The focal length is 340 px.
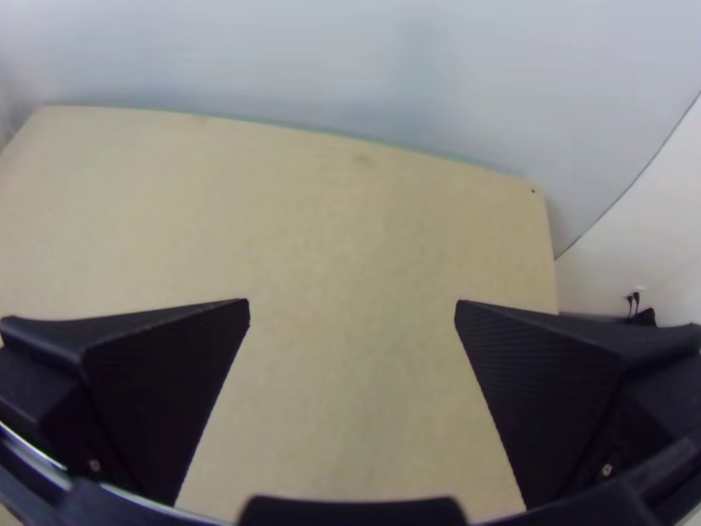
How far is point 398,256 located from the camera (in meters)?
0.423

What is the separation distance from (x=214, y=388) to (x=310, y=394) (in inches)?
10.94

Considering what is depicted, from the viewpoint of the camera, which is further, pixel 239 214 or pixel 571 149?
pixel 571 149

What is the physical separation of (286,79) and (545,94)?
434mm

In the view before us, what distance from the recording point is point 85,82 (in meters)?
0.498

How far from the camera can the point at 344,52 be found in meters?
0.431

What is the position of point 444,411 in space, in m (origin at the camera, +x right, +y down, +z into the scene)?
(0.103, 0.169, 0.340)

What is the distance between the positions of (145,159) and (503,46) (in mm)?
593

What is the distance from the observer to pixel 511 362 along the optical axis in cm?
7.5

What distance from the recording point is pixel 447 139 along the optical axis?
553mm

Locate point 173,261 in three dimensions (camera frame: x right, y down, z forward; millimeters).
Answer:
(-228, 3, 391)

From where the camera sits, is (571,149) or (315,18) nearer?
(315,18)

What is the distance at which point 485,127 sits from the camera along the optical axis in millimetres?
511

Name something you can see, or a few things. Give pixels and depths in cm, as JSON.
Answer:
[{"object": "light wooden tabletop", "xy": [276, 214], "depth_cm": 43.6}]

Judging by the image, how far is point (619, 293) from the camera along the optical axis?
0.986m

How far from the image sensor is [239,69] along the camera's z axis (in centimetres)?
47.7

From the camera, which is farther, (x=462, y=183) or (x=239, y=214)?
(x=462, y=183)

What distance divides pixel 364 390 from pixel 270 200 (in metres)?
0.275
